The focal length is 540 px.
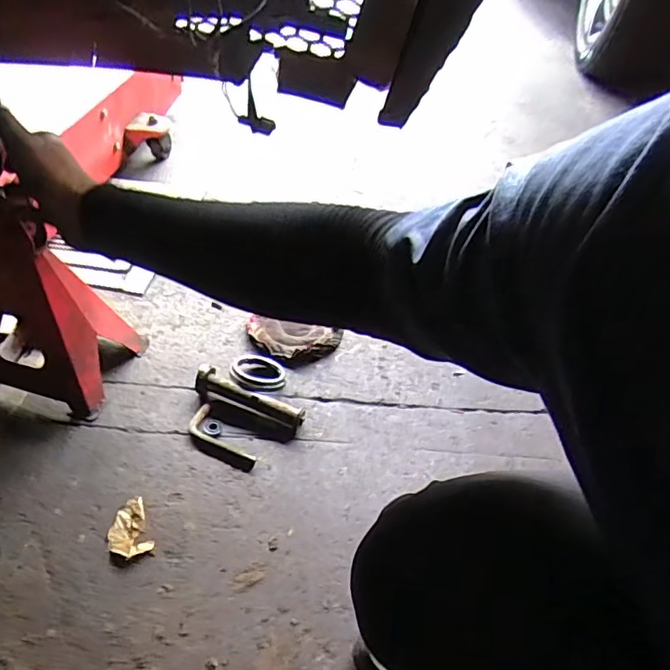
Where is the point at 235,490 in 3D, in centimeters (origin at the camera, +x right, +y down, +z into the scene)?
(-15.3, 23.8, 79.2)

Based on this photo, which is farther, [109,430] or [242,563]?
[109,430]

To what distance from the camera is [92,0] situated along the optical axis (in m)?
0.740

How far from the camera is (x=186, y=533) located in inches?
28.71

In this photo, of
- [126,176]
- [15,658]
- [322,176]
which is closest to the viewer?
[15,658]

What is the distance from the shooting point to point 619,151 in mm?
226

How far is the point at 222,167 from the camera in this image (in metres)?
1.611

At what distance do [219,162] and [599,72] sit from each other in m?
1.760

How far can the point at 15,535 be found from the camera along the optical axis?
2.280 feet

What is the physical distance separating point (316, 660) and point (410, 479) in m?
0.320

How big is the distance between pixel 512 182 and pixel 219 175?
1.444 metres

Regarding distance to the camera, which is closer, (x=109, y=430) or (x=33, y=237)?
(x=33, y=237)

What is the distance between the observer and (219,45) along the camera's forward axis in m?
0.879

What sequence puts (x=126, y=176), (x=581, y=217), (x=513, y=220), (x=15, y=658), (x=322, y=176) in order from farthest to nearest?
(x=322, y=176), (x=126, y=176), (x=15, y=658), (x=513, y=220), (x=581, y=217)

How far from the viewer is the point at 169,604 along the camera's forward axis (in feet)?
2.136

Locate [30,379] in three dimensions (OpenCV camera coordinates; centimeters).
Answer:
(-50.9, 7.5, 85.4)

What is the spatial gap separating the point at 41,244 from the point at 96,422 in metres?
0.286

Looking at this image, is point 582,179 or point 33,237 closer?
point 582,179

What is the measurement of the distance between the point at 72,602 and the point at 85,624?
1.46 inches

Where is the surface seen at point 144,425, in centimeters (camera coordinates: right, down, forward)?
(-32.1, 15.2, 87.0)

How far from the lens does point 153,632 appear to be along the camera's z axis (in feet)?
2.041

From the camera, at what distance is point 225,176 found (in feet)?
5.344

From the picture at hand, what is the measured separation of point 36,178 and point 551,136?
1873mm
